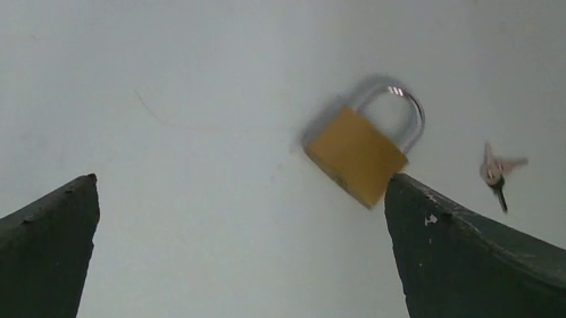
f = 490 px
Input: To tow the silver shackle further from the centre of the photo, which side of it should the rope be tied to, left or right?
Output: Right.
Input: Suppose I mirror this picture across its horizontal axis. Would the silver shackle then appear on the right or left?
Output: Right.
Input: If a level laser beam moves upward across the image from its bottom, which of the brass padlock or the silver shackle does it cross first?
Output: The brass padlock.
